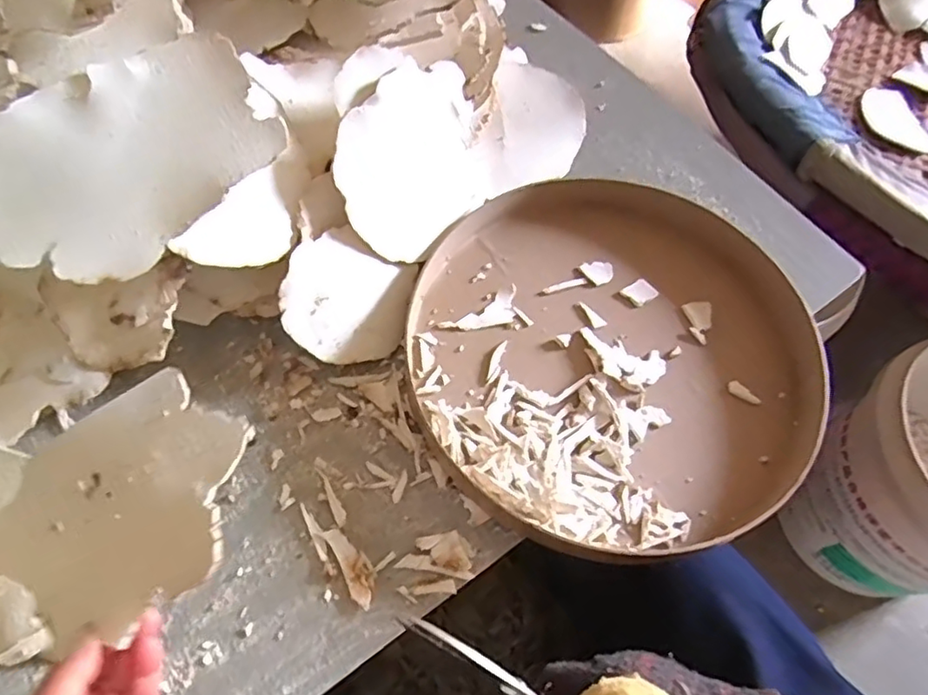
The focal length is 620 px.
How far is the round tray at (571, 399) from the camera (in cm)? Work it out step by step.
Endpoints: (407, 364), (828, 367)
Real size ~ 32.5 cm
Size in pixels = sqrt((828 - 407)**2 + (367 - 364)**2) = 421 px
Distance = focal length * real size / size in pixels = 620 * 32.5 / 421 = 47.9 cm
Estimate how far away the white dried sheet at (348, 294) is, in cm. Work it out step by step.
Endpoints: (278, 293), (412, 293)
Real size ~ 10.2 cm
Size in pixels = 412 - 278 = 134 px
Distance = focal length * real size / size in pixels = 620 * 10.2 / 134 = 47.2 cm
